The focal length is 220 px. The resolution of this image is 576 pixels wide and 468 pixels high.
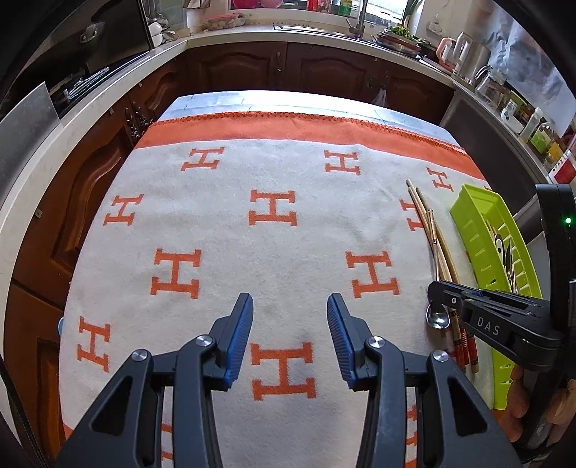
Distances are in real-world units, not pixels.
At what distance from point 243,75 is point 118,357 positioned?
0.86m

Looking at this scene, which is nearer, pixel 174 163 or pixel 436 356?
pixel 436 356

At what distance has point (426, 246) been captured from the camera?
0.694ft

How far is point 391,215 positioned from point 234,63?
75.8cm

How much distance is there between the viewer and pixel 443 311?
0.17 m

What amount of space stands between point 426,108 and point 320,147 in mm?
881

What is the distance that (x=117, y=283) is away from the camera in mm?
161

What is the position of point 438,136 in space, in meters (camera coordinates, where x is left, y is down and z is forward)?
(-0.349, -0.249, 0.378)

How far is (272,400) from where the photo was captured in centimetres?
13.1

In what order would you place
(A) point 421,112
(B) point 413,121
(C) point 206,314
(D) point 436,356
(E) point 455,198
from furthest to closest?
(A) point 421,112 > (B) point 413,121 > (E) point 455,198 > (C) point 206,314 > (D) point 436,356

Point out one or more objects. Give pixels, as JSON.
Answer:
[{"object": "glass jug", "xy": [491, 80]}]

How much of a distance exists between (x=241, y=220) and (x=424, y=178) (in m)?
0.27

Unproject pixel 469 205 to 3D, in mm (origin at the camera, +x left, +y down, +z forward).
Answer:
(-228, -49, 204)

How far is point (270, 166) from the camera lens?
247 mm

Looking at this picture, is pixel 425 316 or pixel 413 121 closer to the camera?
pixel 425 316

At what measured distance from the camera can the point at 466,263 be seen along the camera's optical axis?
0.21 metres

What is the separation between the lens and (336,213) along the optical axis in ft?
0.72

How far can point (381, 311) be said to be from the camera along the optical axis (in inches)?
6.80
